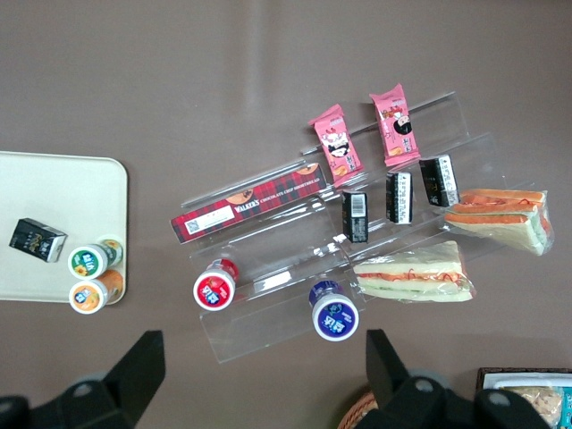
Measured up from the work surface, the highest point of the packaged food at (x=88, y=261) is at 85 mm.
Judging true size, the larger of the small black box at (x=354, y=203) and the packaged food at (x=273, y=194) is the packaged food.
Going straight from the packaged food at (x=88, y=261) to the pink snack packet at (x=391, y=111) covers 538 mm.
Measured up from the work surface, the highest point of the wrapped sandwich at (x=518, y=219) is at 254 mm.
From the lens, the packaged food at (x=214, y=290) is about 463 mm away.
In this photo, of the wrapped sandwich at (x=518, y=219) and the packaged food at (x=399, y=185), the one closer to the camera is the wrapped sandwich.
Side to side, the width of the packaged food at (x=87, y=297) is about 47 mm.
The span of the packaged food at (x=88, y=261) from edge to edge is 51 mm.
